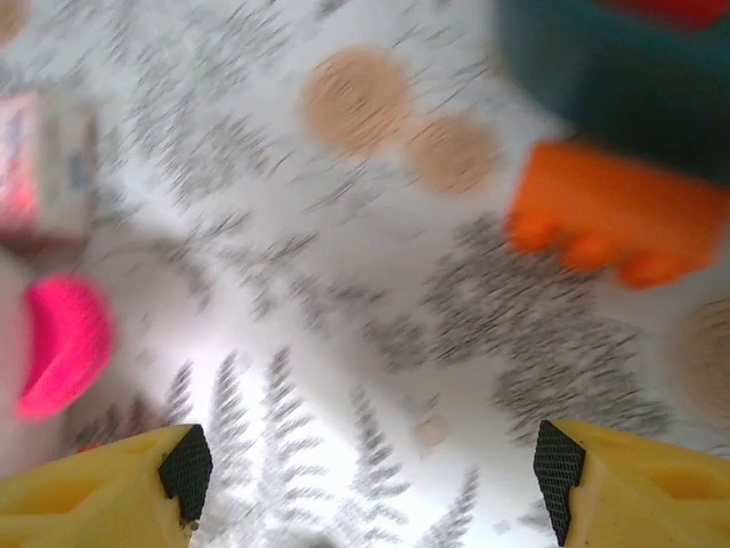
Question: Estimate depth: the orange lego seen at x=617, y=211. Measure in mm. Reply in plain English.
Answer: The orange lego seen at x=617, y=211 appears at a camera distance of 107 millimeters.

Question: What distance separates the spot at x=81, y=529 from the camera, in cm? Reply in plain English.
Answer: Along the camera's viewing axis, the spot at x=81, y=529 is 5.5 centimeters out.

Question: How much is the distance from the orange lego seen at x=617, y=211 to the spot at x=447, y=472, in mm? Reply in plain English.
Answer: The real-world distance between the orange lego seen at x=617, y=211 and the spot at x=447, y=472 is approximately 89 millimeters.

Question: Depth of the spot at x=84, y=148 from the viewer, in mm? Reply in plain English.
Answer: In this image, the depth of the spot at x=84, y=148 is roughly 177 millimeters.

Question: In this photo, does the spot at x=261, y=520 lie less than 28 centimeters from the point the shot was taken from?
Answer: Yes

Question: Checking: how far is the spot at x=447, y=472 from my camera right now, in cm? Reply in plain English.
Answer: The distance from the camera to the spot at x=447, y=472 is 13.7 centimeters.

